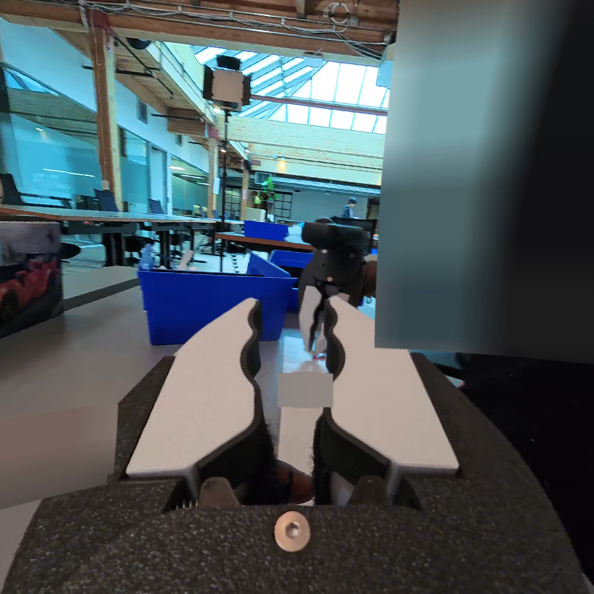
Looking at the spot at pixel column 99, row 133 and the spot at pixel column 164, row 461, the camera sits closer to the spot at pixel column 164, row 461.
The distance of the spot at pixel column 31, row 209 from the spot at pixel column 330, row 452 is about 306.2 centimeters.
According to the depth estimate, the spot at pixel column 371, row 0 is 377.7 centimeters from the camera.
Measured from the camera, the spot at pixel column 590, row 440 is 22.9 centimeters away.
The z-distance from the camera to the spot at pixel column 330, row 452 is 7.3 centimeters.
